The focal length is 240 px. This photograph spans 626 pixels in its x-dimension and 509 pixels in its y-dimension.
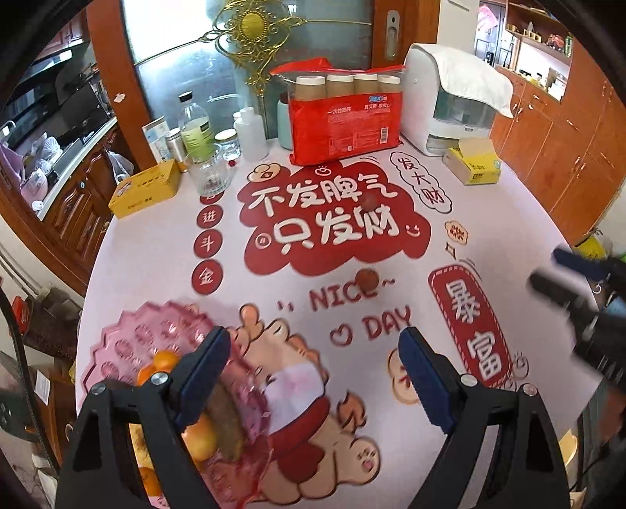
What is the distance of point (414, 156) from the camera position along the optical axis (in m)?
0.53

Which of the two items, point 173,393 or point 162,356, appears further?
point 162,356

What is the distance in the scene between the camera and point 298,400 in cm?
25.6

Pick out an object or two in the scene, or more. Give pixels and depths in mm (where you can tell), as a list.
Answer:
- yellow tissue box (473, 161): 440 mm
- yellow tin (145, 188): 430 mm
- glass jar (207, 172)
- yellowish fruit (202, 441): 179 mm
- brown oblong fruit (229, 423): 192 mm
- towel (475, 73)

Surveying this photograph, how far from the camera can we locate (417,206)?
1.398ft

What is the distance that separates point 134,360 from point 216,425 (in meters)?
0.16

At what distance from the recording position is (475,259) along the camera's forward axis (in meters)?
0.36

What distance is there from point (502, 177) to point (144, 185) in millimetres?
949

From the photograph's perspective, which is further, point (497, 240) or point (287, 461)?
point (497, 240)

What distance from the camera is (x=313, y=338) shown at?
0.983ft

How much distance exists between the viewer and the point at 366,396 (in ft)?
0.84

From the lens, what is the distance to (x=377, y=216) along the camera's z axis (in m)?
0.41

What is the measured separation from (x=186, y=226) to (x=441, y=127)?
1.982ft

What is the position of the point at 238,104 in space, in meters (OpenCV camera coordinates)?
(-0.193, -0.424, 0.511)

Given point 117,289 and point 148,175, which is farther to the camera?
point 148,175

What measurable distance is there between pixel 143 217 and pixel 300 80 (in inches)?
17.37

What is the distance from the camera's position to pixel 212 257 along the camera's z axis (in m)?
0.38

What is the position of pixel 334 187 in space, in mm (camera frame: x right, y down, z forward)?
(45, -154, 458)
